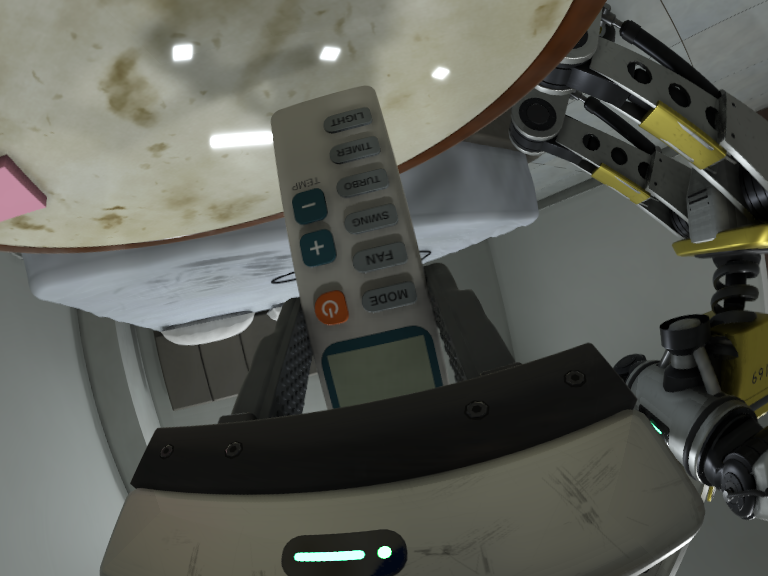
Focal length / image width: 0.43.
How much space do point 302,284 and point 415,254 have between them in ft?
0.17

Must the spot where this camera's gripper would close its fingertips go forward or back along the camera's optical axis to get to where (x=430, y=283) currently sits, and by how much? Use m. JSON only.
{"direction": "back", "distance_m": 0.022}

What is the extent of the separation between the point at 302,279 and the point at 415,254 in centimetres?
5.0

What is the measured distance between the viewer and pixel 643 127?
0.31 m

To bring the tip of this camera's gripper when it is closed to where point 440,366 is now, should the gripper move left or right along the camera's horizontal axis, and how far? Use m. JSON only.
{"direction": "right", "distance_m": 0.031}

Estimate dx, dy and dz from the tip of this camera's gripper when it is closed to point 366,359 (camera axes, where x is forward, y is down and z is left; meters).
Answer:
(-0.015, 0.025, 0.000)

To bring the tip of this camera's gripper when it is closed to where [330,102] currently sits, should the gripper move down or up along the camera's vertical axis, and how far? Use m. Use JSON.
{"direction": "up", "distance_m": 0.096}

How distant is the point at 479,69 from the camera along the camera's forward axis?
7.78 inches

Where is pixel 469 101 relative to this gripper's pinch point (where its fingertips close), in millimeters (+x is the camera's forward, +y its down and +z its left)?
(90, -163, -80)

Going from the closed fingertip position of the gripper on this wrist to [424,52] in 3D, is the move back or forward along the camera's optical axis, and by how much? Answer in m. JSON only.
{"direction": "forward", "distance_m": 0.020}

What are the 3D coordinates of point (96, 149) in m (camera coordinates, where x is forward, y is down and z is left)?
(0.154, -0.097, 0.201)

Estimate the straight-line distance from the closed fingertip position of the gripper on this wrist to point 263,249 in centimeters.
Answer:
55.5

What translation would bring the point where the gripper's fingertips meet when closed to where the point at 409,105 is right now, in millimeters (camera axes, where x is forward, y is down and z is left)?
(83, -150, -28)

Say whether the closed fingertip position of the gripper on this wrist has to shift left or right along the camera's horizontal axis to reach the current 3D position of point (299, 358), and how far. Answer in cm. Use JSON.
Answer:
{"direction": "left", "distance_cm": 2.5}

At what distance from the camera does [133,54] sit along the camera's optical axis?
0.335 feet

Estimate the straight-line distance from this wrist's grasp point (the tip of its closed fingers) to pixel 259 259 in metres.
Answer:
0.63

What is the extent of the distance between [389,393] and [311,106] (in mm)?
140

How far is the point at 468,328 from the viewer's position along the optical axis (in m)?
0.10

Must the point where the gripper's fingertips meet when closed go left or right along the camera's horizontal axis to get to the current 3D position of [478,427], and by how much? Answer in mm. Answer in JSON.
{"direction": "right", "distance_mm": 24}

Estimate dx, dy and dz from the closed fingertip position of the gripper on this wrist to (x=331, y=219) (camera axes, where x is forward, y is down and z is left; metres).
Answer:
(-0.012, -0.035, 0.015)
